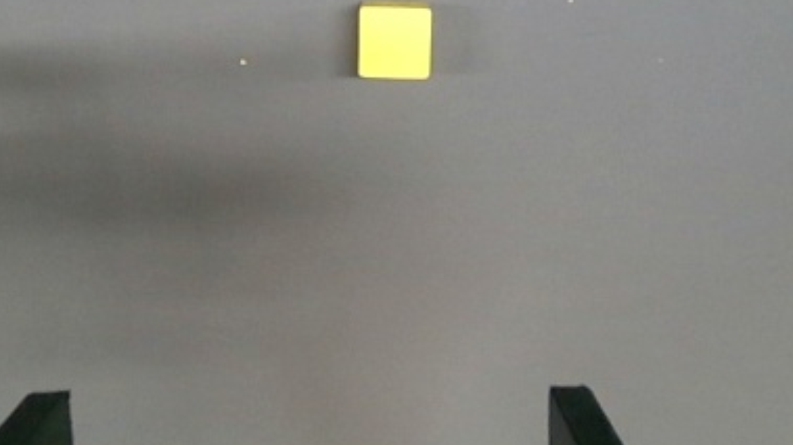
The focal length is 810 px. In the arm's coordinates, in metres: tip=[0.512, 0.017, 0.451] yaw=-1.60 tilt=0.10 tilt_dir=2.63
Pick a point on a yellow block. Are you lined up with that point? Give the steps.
Yellow block: pixel (394, 28)
Going straight down, the gripper lands at: (371, 73)
Offset right in the picture ≈ 0.016 m
Offset up in the picture ≈ 0.032 m
Picture right, in the arm's axes = (cos(yaw), sin(yaw)) = (cos(-1.60), sin(-1.60)) = (-0.029, -1.000)
Picture up, in the arm's axes = (-sin(yaw), cos(yaw)) = (1.000, -0.029)
Move = offset right × picture right + offset up × picture up = 0.016 × (-0.029, -1.000) + 0.032 × (1.000, -0.029) = (0.032, -0.017) m
New position = tip + move = (0.512, 0.017) + (0.032, -0.017) = (0.544, 0.000) m
Distance to move = √(0.032² + (-0.017)²) = 0.036 m
Lined up (within 0.02 m)? 0.036 ≥ 0.02, so no
